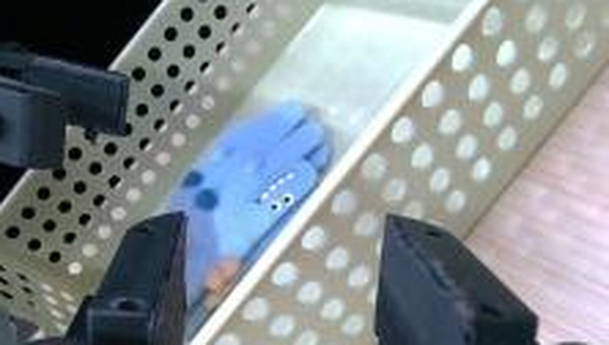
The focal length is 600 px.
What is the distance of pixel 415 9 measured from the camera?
34.1 centimetres

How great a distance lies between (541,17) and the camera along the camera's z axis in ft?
0.719

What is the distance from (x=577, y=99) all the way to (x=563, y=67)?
0.020 metres

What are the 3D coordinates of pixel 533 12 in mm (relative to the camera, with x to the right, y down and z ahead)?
(75, -53, 215)

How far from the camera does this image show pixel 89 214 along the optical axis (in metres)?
0.360

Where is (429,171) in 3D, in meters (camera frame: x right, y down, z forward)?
(0.042, 0.000, 0.214)

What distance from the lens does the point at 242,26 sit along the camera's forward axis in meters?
0.368

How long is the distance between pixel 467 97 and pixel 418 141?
0.077 feet

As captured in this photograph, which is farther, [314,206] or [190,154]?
[190,154]

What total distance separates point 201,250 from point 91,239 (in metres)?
0.102

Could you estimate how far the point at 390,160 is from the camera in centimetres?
20.0

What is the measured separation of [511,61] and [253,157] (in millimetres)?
142

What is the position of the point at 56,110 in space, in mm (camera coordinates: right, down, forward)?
(-73, -18, 168)

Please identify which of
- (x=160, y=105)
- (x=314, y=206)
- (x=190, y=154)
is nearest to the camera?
(x=314, y=206)

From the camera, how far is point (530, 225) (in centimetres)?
23.4

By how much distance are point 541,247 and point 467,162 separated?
0.041 meters

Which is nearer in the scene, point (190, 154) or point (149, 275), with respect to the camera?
point (149, 275)

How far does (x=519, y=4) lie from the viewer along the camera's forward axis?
20.8 cm

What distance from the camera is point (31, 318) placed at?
29.0cm

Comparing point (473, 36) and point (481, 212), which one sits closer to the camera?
point (473, 36)

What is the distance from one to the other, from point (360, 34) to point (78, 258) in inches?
8.56

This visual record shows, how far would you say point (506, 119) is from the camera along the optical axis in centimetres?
22.9

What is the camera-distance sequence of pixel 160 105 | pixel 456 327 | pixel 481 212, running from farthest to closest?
pixel 160 105 → pixel 481 212 → pixel 456 327
